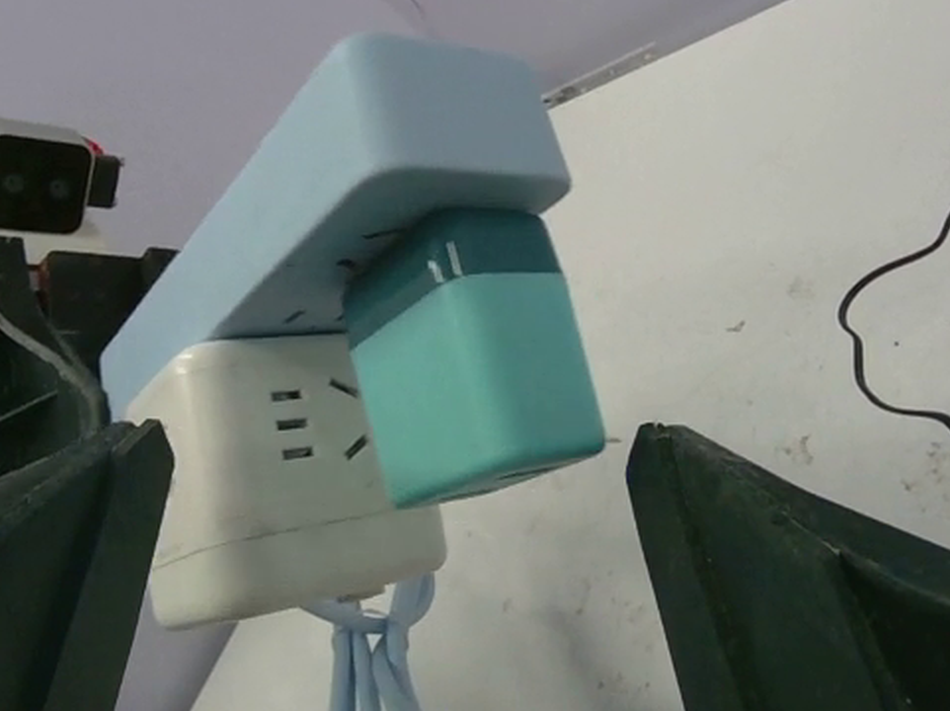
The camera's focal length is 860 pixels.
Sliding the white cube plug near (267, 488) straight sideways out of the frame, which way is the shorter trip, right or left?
Left
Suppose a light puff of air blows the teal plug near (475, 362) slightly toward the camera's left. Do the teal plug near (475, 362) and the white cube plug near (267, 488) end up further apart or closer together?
Closer together
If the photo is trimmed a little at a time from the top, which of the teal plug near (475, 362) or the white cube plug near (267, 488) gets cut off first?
The teal plug
